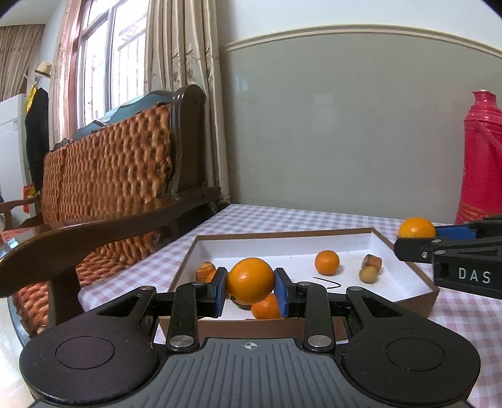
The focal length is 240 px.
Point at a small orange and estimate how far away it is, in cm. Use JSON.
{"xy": [326, 262], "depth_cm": 33.7}
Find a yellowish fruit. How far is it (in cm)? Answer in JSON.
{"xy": [251, 279], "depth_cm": 13.5}
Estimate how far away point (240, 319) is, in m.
0.270
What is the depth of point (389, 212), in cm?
59.2
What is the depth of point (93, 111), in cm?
144.6
